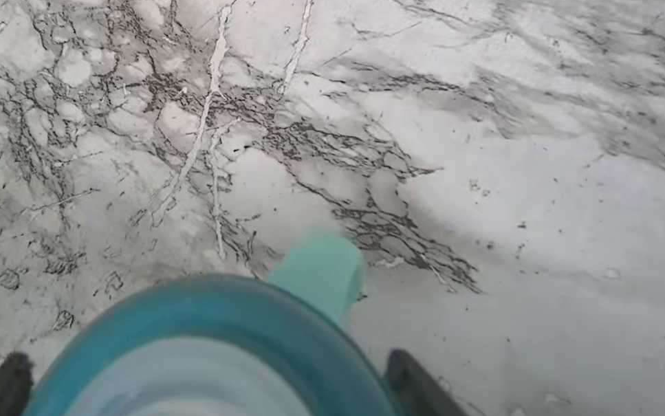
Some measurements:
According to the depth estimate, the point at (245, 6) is 307 millimeters from the camera.
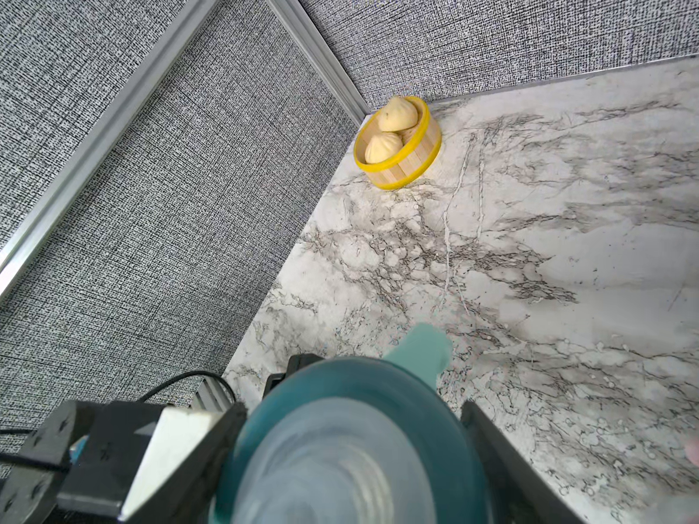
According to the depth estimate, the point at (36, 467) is 155 millimeters from the camera.
